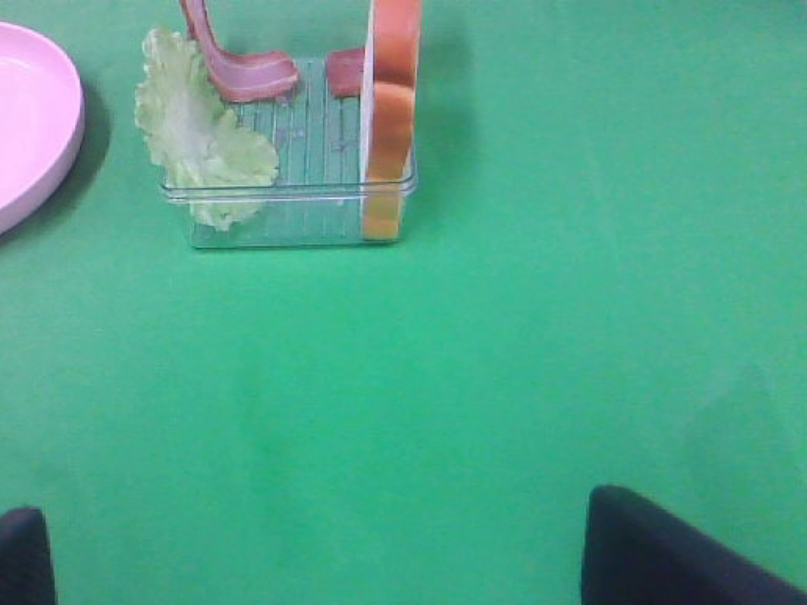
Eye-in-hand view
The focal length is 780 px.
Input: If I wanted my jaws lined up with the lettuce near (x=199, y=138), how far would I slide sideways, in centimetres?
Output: 5.3 cm left
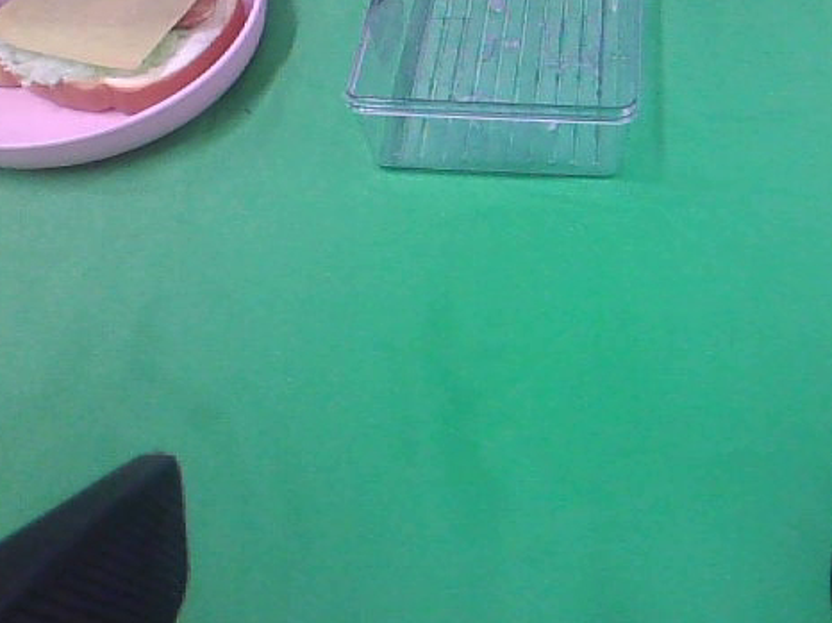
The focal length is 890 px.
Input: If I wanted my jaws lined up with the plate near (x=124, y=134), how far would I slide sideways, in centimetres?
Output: 17.6 cm left
